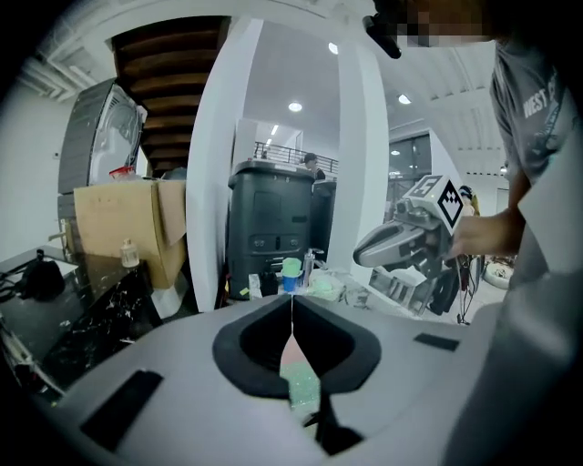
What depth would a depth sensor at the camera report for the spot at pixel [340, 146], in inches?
As far as I can tell, the spot at pixel [340, 146] is 31.4 inches from the camera.
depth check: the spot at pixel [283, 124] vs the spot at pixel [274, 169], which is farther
From the camera's viewpoint, the farther of the spot at pixel [283, 124] and the spot at pixel [274, 169] is the spot at pixel [283, 124].
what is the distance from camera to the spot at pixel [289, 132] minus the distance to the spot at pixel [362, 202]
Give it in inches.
The distance from the camera to the spot at pixel [289, 132] exceeds that to the spot at pixel [362, 202] by 142.9 inches.
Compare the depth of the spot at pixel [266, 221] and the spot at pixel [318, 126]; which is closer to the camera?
Of the spot at pixel [266, 221] and the spot at pixel [318, 126], nearest the camera position is the spot at pixel [266, 221].
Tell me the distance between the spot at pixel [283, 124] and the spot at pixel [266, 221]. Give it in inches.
Between the spot at pixel [283, 124] and the spot at pixel [266, 221], the distance is 182.7 inches.
